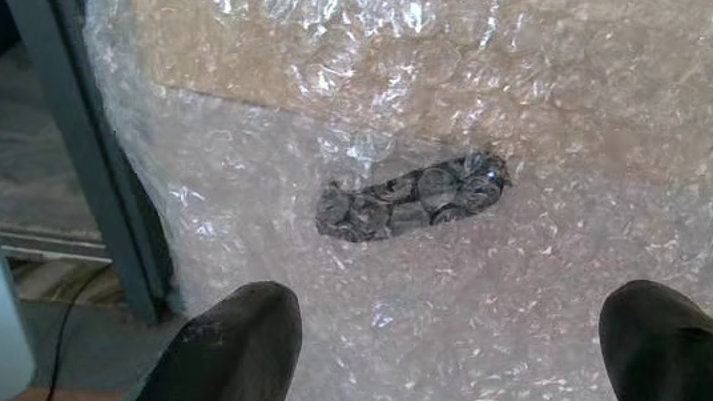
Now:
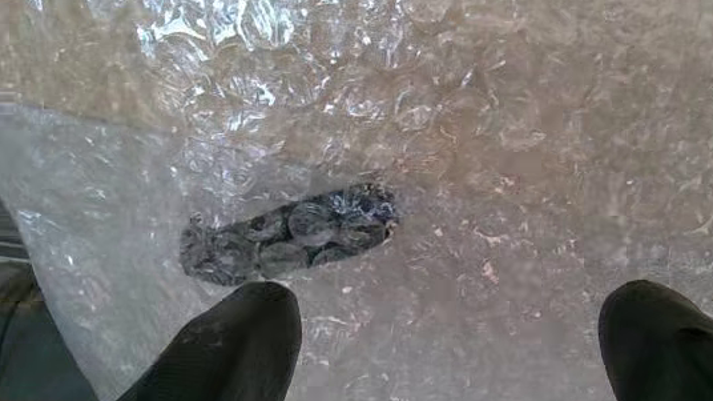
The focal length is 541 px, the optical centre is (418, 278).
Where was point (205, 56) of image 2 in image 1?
[359, 44]
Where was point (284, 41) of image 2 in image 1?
[427, 30]
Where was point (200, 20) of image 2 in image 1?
[358, 15]
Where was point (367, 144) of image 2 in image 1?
[490, 117]
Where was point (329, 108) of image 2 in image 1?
[459, 86]
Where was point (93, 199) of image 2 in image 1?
[241, 170]
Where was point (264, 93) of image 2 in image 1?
[406, 74]
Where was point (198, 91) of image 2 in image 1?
[351, 73]
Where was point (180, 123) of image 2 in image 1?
[333, 101]
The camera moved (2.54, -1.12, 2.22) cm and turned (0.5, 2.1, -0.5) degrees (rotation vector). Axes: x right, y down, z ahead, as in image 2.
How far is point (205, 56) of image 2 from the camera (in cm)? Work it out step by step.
Same point in image 1: (359, 44)
Lens distortion: small
With the camera's turn undone = (359, 44) rotated by (-0.5, -2.1, 0.5) degrees = (341, 48)
Parallax in x = 341 − 205 = 136 px
Pixels from centre = 341 − 418 = -77 px
Depth = (focal length × move right − pixels from centre × move ahead) ÷ parallax = (541 × 2.54 − (-77) × 2.22) ÷ 136 = (1374.14 − (-170.94)) ÷ 136 = 1545.08 ÷ 136 = 11.4 cm
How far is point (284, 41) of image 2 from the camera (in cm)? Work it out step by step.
Same point in image 1: (427, 30)
Lens distortion: small
With the camera's turn undone = (427, 30) rotated by (-0.5, -2.1, 0.5) degrees = (409, 36)
Parallax in x = 409 − 284 = 125 px
Pixels from centre = 409 − 418 = -9 px
Depth = (focal length × move right − pixels from centre × move ahead) ÷ parallax = (541 × 2.54 − (-9) × 2.22) ÷ 125 = (1374.14 − (-19.98)) ÷ 125 = 1394.12 ÷ 125 = 11.2 cm
